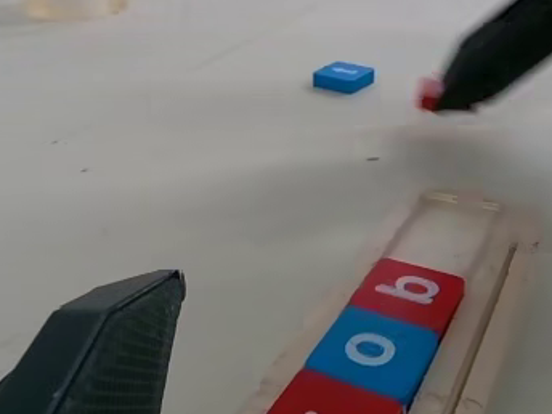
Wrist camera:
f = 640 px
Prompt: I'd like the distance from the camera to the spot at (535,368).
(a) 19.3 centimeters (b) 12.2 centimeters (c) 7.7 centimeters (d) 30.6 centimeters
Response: a

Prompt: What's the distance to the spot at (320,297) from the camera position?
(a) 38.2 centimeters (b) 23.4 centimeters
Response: b

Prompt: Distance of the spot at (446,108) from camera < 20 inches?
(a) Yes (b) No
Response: a

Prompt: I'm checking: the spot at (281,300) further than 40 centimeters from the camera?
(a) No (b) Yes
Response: a

